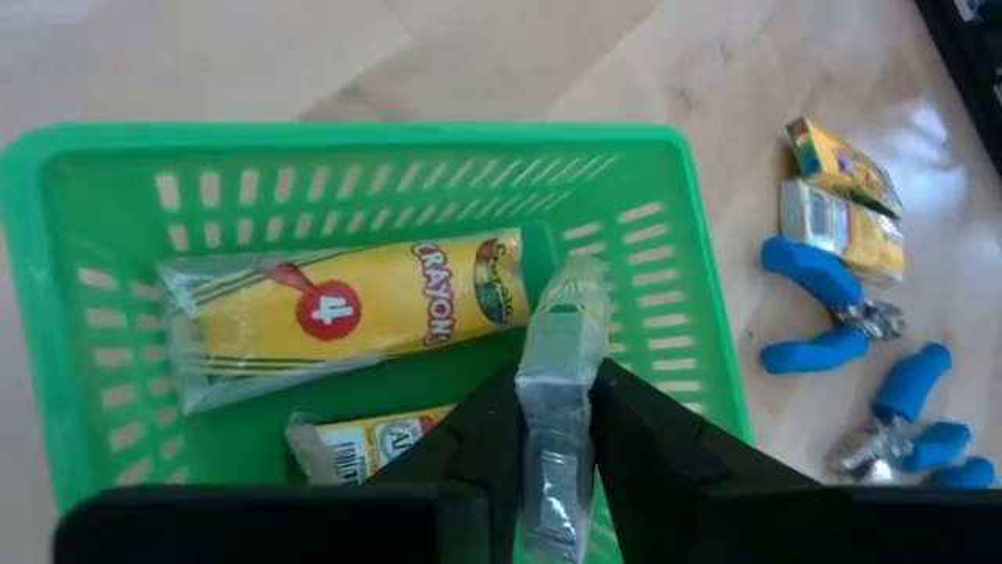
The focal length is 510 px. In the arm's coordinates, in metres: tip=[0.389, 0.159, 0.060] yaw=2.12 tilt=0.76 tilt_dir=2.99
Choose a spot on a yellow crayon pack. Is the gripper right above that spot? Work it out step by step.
Yellow crayon pack: pixel (559, 337)
Spot straight below the gripper: (442, 381)
Error right in the picture ≈ -0.009 m (measured in the arm's xy plane; from this camera angle, the point appears right of the landing spot)
Error up in the picture ≈ 0.007 m
Picture right, in the arm's axes = (cos(yaw), sin(yaw)) = (cos(2.12), sin(2.12)) = (-0.522, 0.853)
Picture up, in the arm's axes = (-sin(yaw), cos(yaw)) = (-0.853, -0.522)
Move = error right × picture right + error up × picture up = -0.009 × (-0.522, 0.853) + 0.007 × (-0.853, -0.522) = (-0.001, -0.011) m
Target = tip + move = (0.389, 0.159) + (-0.001, -0.011) = (0.388, 0.148) m
Length of the move = √((-0.001)² + (-0.011)²) = 0.011 m
Lined up (within 0.02 m)? 0.011 < 0.02, so yes
